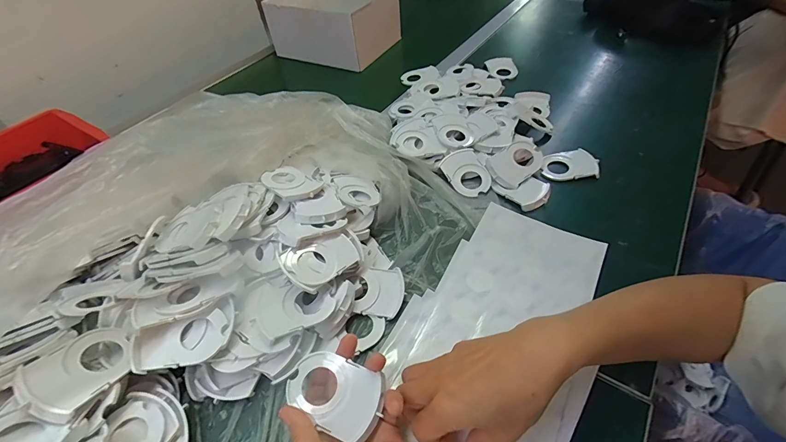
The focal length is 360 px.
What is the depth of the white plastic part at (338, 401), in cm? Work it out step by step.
Edge pixels: (297, 368), (383, 416)
Real size ≈ 8.1 cm
Size in the image = √((383 - 297)² + (416 - 368)²) = 98 px
Depth = focal length · real size / size in the image = 360 · 8.1 / 98 = 29.8 cm
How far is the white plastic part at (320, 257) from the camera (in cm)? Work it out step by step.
Edge pixels: (287, 276), (358, 241)
Real size ≈ 8.6 cm
Size in the image = √((358 - 287)² + (276 - 241)²) = 79 px
Depth = focal length · real size / size in the image = 360 · 8.6 / 79 = 39.2 cm
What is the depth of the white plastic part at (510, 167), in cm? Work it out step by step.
Edge pixels: (494, 179), (536, 146)
Real size ≈ 7.7 cm
Size in the image = √((536 - 494)² + (179 - 146)²) = 53 px
Depth = focal length · real size / size in the image = 360 · 7.7 / 53 = 52.3 cm
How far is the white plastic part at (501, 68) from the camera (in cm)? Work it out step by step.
Edge pixels: (486, 68), (517, 68)
Real size ≈ 6.4 cm
Size in the image = 517 - 486 = 31 px
Depth = focal length · real size / size in the image = 360 · 6.4 / 31 = 74.3 cm
